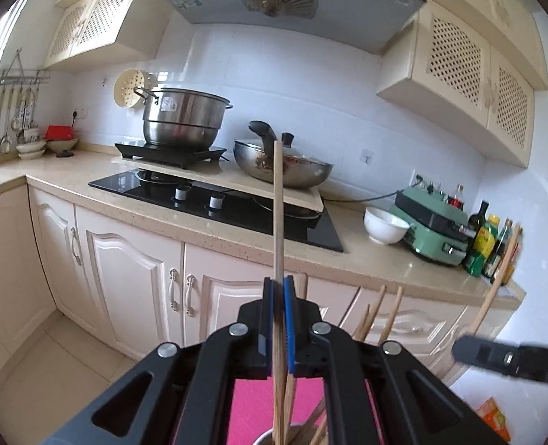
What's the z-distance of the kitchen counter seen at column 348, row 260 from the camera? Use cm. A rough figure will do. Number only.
49
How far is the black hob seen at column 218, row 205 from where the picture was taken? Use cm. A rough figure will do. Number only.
56
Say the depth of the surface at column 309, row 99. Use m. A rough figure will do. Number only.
0.86
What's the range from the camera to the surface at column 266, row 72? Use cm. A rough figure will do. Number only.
83
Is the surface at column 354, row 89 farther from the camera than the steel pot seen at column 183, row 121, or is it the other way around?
surface at column 354, row 89
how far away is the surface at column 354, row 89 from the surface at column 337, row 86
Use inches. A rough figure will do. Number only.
3
